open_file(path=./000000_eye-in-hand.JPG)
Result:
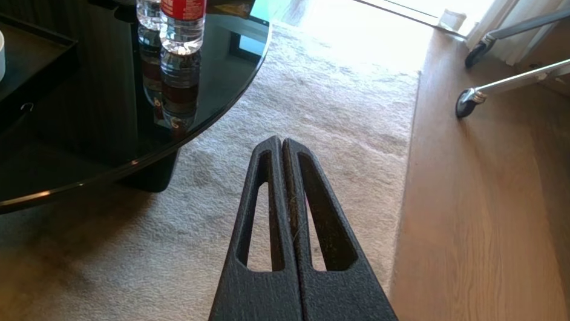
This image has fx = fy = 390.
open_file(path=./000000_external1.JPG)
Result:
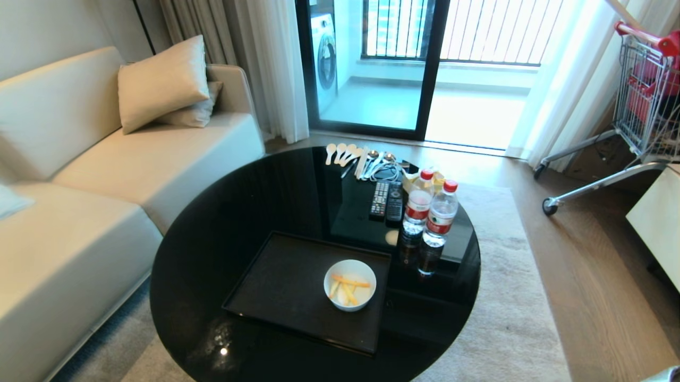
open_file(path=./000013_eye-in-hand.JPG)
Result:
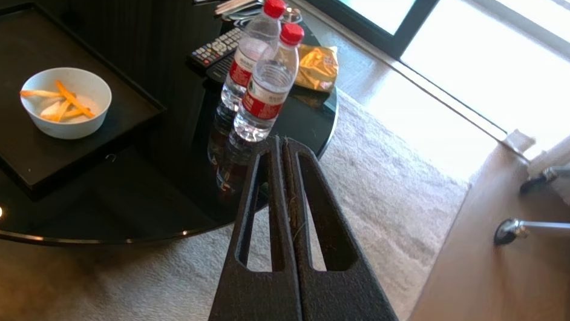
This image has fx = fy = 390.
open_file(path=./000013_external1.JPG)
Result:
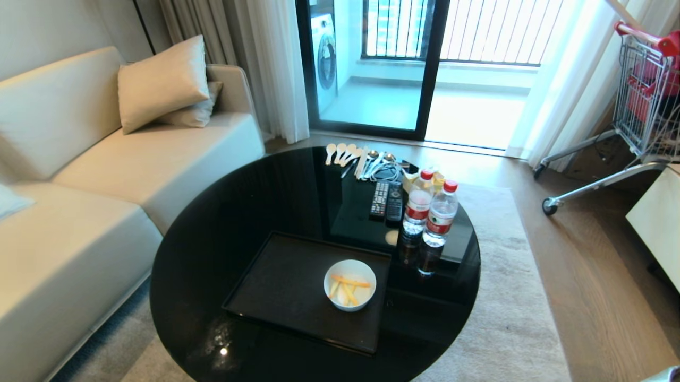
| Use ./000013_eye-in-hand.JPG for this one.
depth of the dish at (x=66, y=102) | 569 mm |
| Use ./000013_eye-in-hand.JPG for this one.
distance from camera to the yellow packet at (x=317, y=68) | 821 mm |
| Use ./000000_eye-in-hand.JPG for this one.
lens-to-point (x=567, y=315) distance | 982 mm |
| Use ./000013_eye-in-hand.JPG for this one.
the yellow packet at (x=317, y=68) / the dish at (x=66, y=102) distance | 483 mm |
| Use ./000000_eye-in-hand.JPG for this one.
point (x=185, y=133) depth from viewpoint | 482 mm |
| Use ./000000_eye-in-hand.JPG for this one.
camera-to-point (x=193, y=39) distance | 568 mm |
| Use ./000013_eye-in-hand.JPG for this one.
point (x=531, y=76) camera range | 2110 mm |
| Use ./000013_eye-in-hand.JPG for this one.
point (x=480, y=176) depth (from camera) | 1624 mm |
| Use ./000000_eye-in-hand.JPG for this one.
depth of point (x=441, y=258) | 995 mm |
